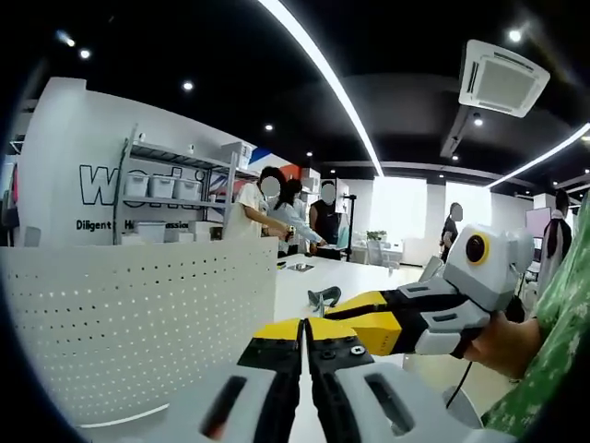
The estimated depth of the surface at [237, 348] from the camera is 0.4 metres.
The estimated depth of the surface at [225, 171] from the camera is 2.9 metres.
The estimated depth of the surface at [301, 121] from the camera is 3.2 metres.
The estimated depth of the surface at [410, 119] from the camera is 2.5 metres.
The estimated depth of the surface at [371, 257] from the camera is 3.0 metres.
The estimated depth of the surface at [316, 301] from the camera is 0.9 metres.
